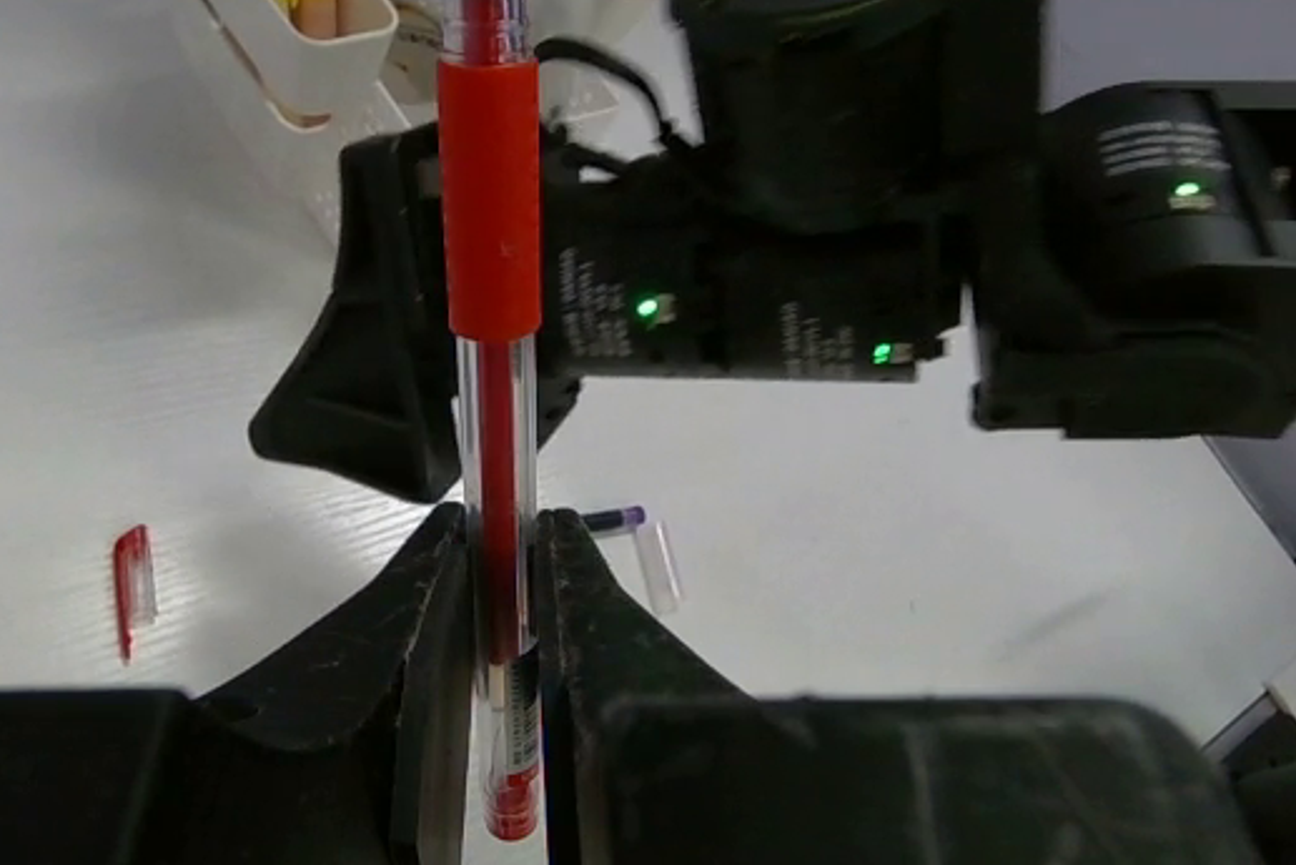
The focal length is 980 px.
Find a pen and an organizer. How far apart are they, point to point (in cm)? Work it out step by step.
Pen: pixel (485, 66), depth ≈ 9.3 cm
Organizer: pixel (297, 101), depth ≈ 38.5 cm
Difference across the image ≈ 13.0 cm
Depth difference = 38.5 - 9.3 = 29.2 cm
Distance = sqrt(difference across the image^2 + depth difference^2) = sqrt(13.0^2 + 29.2^2) = 32.0 cm
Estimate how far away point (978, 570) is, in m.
0.552
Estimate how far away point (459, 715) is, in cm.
12.1
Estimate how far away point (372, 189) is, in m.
0.234
